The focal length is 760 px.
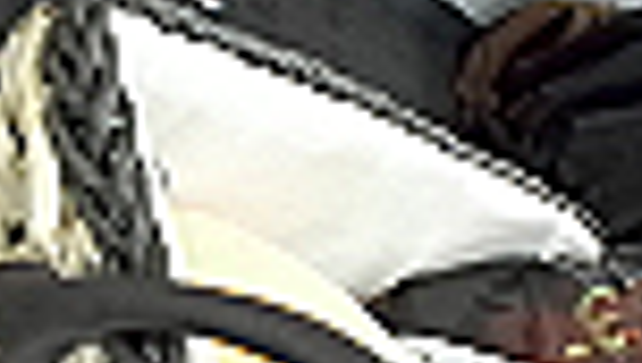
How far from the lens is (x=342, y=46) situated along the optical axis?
1.751 m

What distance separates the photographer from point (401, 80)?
6.253 feet

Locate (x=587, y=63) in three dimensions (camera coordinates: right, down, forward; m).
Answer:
(0.597, -0.264, 1.713)

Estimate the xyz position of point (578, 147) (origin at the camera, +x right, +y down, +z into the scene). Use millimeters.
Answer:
(537, -69, 1583)

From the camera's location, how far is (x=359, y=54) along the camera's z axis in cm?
179.9

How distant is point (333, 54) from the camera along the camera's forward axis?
67.53 inches

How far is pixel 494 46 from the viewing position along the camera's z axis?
198.7 centimetres

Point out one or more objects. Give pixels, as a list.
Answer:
- curved dark handle [198,316]

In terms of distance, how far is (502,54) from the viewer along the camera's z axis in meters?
1.985

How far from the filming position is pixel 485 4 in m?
2.009

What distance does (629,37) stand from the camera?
1.660 m
